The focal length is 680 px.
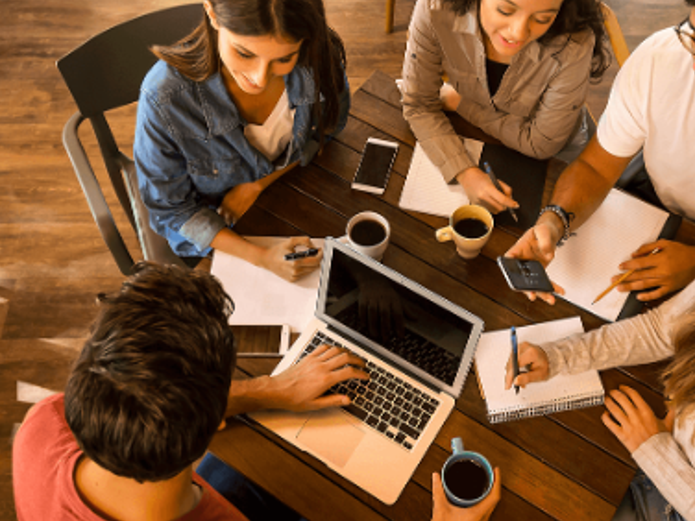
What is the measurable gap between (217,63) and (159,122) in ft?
0.61

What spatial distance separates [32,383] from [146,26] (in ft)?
4.29

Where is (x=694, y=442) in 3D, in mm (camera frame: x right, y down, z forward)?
(674, 355, 1274)

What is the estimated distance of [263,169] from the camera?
1785 millimetres

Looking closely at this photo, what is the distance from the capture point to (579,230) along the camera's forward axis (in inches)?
62.2

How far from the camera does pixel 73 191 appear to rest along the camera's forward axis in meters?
2.85

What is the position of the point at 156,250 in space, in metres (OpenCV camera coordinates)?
(-0.50, -0.03, 1.89)

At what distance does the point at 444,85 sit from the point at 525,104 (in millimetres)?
259

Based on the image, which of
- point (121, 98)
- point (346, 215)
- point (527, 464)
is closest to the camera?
point (527, 464)

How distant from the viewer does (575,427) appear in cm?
136

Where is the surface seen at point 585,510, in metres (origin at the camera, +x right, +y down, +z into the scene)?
(0.45, 0.48, 1.27)

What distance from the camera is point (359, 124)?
178 centimetres

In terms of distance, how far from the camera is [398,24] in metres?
3.16

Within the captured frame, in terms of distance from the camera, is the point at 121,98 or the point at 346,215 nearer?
the point at 346,215

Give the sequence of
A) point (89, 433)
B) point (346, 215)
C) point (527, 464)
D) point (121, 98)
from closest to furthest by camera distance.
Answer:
point (89, 433), point (527, 464), point (346, 215), point (121, 98)

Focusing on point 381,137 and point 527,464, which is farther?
point 381,137

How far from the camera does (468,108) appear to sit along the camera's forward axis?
1.84 metres

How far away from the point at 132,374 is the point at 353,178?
0.83 metres

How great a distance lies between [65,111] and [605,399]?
2.58 m

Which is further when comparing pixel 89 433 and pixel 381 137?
pixel 381 137

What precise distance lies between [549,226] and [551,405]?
41 centimetres

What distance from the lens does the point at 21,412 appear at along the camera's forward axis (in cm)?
242

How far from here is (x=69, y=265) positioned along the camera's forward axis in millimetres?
2689
